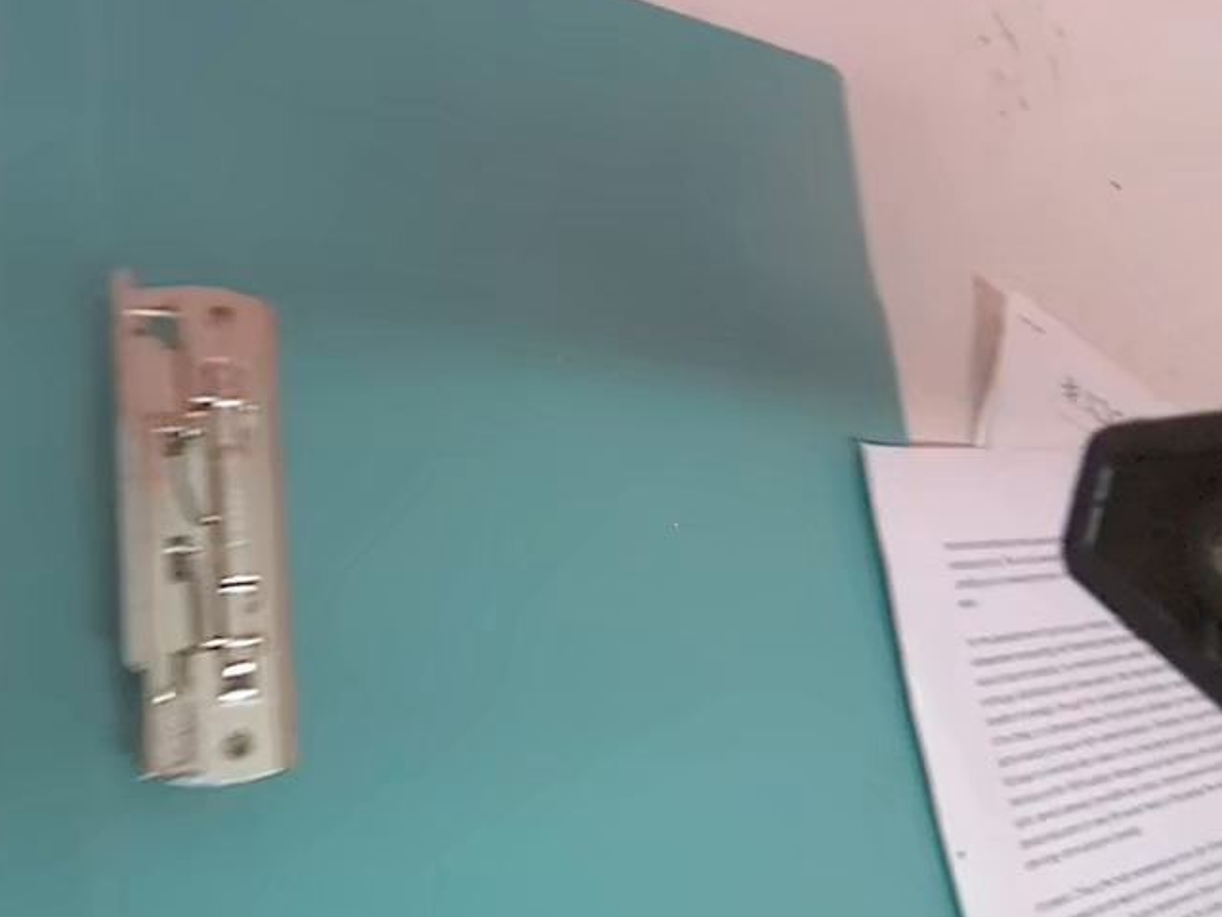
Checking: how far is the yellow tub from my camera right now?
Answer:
No yellow tub in view.
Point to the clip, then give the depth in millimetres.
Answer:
[201, 528], 262 mm
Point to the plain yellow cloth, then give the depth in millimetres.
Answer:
Not in view.
